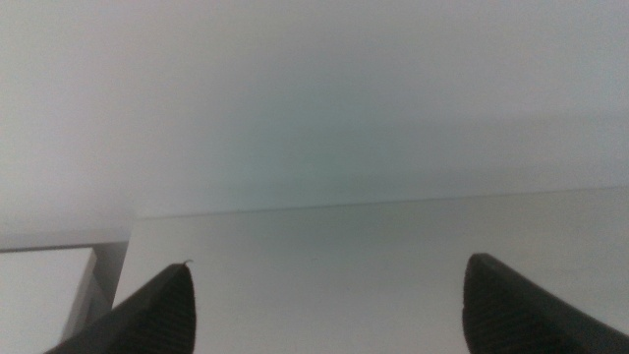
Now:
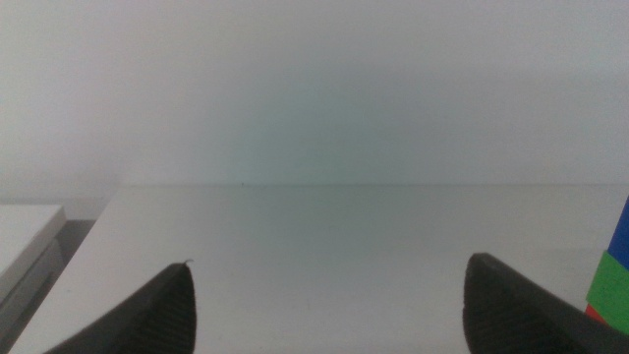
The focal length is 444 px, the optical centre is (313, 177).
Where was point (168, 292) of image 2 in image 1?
on the gripper
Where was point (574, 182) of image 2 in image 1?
[531, 192]
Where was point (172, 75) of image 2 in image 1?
[178, 144]
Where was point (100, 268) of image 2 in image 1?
hidden
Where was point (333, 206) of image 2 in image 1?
[323, 238]
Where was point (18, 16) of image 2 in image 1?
[38, 112]
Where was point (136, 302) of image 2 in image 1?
on the gripper
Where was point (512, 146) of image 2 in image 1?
[477, 171]
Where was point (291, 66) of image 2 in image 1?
[281, 130]
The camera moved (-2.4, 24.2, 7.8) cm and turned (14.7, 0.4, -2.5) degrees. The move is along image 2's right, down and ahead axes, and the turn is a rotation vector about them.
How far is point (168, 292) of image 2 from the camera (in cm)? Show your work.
In image 1: it moves with the camera, so can't triangulate
Depth by eye: about 10.2 cm
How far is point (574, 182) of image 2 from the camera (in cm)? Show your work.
In image 1: (531, 192)
Lens distortion: small
With the camera's turn undone = (531, 192) rotated by (-14.7, -0.4, 2.5) degrees = (534, 319)
Disparity in y = 319 - 182 = 137 px
Pixels from centre = 319 - 177 = 142 px
Depth = (focal length * move down - pixels from centre * move ahead) / disparity = (444 * 24.2 - 142 * 7.8) / 137 = (10744.8 - 1107.6) / 137 = 9637.2 / 137 = 70.3 cm
